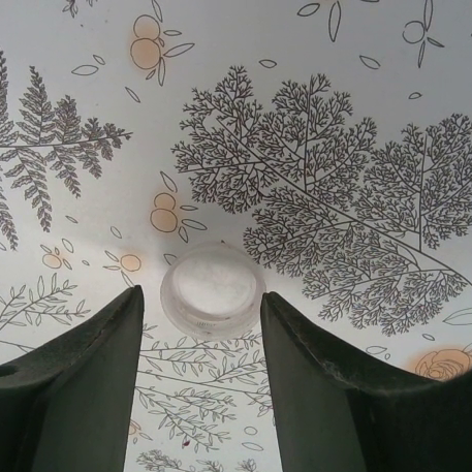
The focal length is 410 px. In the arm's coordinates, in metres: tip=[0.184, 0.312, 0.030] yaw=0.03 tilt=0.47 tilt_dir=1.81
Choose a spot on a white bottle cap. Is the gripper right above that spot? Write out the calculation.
White bottle cap: at (213, 292)
Where the gripper would land: (207, 273)
Gap right in the picture ≈ 0.003 m
Gap up in the picture ≈ -0.009 m
Picture right, in the arm's axes = (cos(yaw), sin(yaw)) = (cos(0.03), sin(0.03)) = (1.000, 0.030)
Picture up, in the arm's axes = (-sin(yaw), cos(yaw)) = (-0.030, 1.000)
Move = gap right × picture right + gap up × picture up = 0.003 × (1.000, 0.030) + (-0.009) × (-0.030, 1.000) = (0.003, -0.009) m
Goal = tip + move = (0.184, 0.312) + (0.003, -0.009) = (0.187, 0.303) m
Length of the move = √(0.003² + (-0.009)²) = 0.009 m
Lined up (within 0.02 m)? 0.009 < 0.02, so yes
